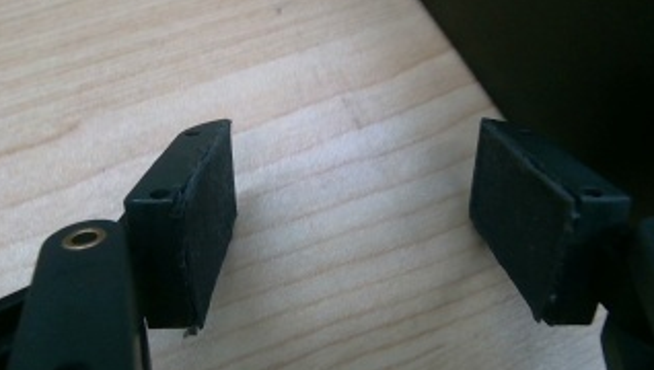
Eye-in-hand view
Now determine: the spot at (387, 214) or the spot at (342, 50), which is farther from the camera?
the spot at (342, 50)
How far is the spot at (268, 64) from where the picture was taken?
~12.7 centimetres
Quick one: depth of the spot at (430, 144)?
~11.8 centimetres
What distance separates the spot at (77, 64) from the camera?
~12.6 centimetres
